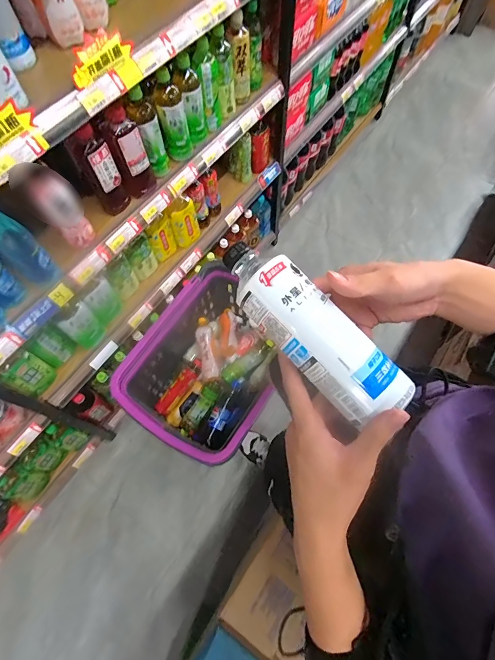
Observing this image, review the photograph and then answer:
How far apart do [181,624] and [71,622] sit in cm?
35.8

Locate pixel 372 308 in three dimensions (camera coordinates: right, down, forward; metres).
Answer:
(0.135, -0.023, 0.376)

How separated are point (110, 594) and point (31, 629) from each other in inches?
9.92

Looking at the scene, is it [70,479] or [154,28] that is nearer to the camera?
[154,28]

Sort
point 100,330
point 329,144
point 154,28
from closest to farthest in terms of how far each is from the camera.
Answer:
1. point 154,28
2. point 100,330
3. point 329,144

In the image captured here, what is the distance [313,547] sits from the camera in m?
0.297

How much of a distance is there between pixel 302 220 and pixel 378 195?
0.470m

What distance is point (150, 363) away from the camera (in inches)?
47.43

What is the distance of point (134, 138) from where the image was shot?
0.778m

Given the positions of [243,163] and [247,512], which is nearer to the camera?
[243,163]

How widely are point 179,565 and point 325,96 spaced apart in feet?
6.274

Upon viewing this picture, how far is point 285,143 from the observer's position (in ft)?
4.513

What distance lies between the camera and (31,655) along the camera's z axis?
110.7 centimetres

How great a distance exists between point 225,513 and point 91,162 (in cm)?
124.9

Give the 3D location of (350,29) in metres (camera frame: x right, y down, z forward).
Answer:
(0.406, -1.179, 1.372)

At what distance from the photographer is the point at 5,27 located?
1.864ft

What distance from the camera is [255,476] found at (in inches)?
55.80

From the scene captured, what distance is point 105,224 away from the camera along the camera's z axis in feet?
2.688

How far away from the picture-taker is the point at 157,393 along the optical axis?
1206 millimetres

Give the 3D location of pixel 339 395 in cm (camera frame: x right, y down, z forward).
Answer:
(8.1, 5.8, 30.9)

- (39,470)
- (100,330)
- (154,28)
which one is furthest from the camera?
(39,470)

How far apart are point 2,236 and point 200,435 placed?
842 mm
